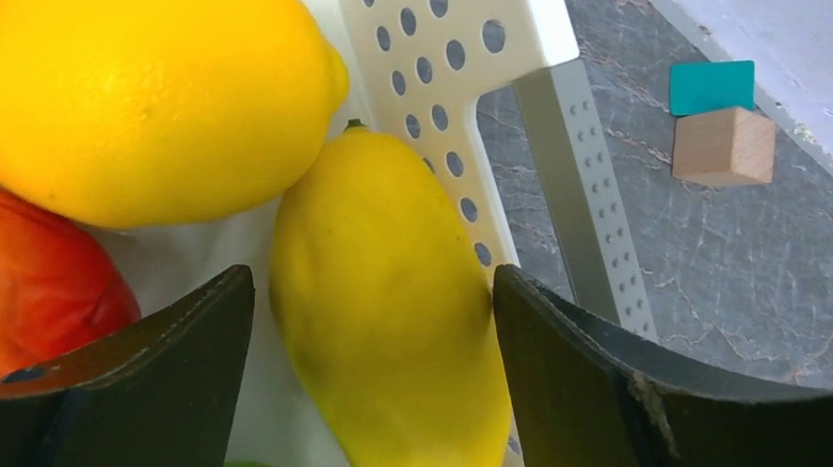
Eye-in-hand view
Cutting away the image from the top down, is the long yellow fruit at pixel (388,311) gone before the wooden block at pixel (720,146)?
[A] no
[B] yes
[A]
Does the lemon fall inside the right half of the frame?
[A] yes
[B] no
[B]
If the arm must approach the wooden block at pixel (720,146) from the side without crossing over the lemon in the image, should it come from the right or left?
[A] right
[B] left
[A]
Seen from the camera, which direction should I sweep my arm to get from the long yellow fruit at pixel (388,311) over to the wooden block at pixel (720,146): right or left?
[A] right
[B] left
[A]
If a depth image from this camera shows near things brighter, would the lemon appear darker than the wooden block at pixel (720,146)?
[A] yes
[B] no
[B]
